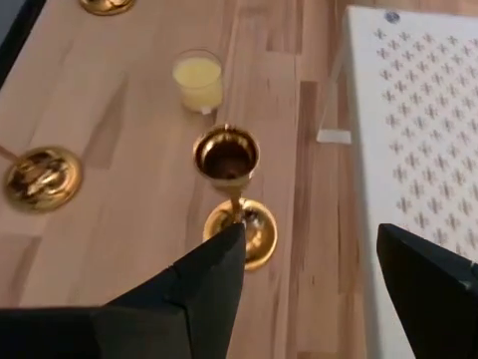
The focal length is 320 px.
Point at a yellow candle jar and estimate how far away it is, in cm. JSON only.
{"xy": [197, 65], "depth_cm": 32.7}
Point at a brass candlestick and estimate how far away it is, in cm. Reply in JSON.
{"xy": [226, 148], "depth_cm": 16.4}
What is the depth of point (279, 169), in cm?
32.9
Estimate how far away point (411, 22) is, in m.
0.206
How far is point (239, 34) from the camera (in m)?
0.395
